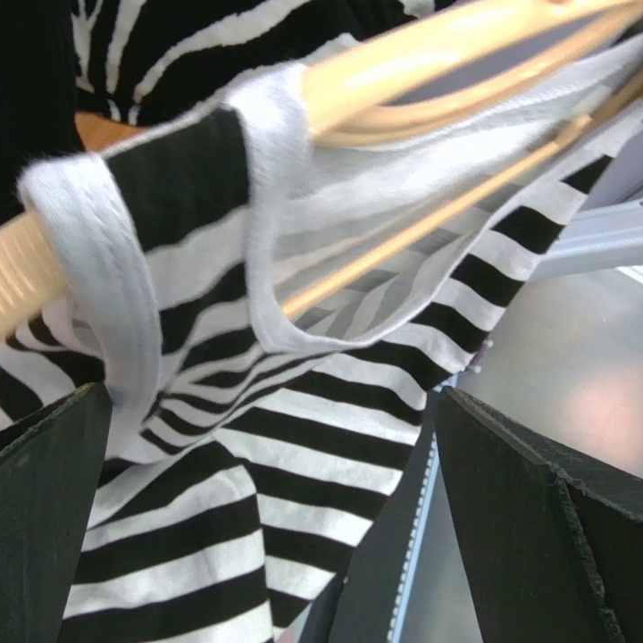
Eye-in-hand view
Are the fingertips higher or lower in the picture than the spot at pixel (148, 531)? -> higher
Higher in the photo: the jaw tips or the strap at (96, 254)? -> the strap at (96, 254)
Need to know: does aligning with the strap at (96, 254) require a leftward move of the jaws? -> yep
